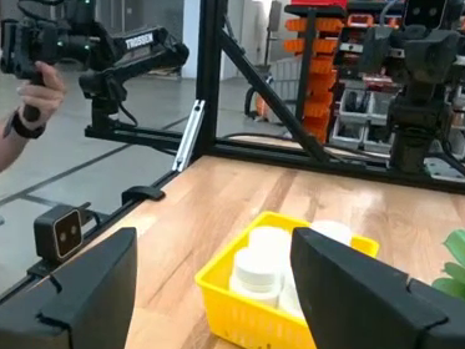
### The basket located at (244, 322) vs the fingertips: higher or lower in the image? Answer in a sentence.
In the image, the basket located at (244, 322) appears lower than the fingertips.

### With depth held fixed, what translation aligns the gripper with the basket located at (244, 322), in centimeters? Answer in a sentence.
The end effector points straight at the basket located at (244, 322) after shifting 4.3 centimeters right and 15.5 centimeters down.

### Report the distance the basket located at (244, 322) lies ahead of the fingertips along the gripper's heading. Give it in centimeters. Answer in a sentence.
For the fingertips to be even with the basket located at (244, 322), the arm must advance 14.9 centimeters.

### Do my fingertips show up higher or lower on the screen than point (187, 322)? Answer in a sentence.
In the image, the fingertips appear higher than point (187, 322).

